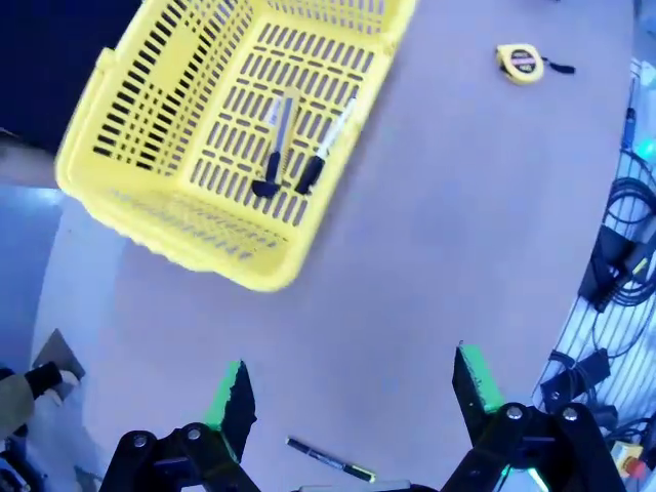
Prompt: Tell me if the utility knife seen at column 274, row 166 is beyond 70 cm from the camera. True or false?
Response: False.

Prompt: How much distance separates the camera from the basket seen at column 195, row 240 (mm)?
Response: Roughly 286 mm.

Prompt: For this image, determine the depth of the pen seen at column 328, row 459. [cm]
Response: Roughly 44.4 cm.

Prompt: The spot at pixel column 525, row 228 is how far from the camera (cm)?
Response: Roughly 42.0 cm.

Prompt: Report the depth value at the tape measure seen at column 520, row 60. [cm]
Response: Roughly 39.7 cm.

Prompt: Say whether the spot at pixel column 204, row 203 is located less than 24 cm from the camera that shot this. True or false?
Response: False.

